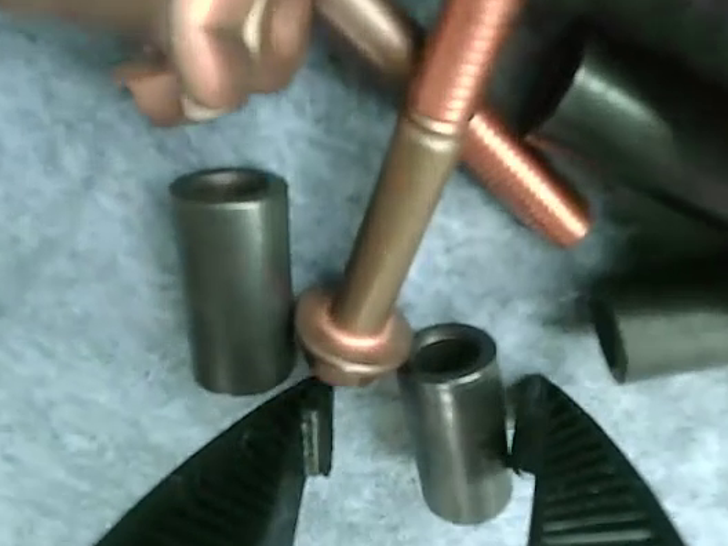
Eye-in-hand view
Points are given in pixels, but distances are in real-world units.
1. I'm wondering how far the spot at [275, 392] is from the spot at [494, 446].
1.7 inches.
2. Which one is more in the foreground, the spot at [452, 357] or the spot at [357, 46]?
The spot at [357, 46].
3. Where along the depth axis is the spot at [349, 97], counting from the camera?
3.8 inches.
